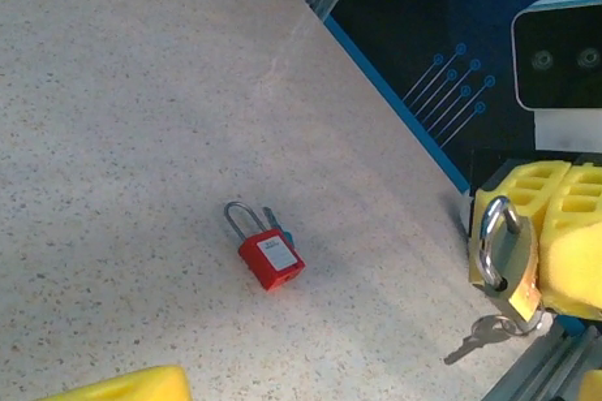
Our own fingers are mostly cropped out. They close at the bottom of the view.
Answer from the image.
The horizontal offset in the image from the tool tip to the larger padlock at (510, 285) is 36 mm right.
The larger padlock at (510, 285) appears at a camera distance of 143 mm.
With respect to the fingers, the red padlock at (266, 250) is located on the left.
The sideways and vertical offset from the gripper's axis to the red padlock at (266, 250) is 100 mm left and 155 mm down.
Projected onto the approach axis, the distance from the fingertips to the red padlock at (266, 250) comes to 302 mm.
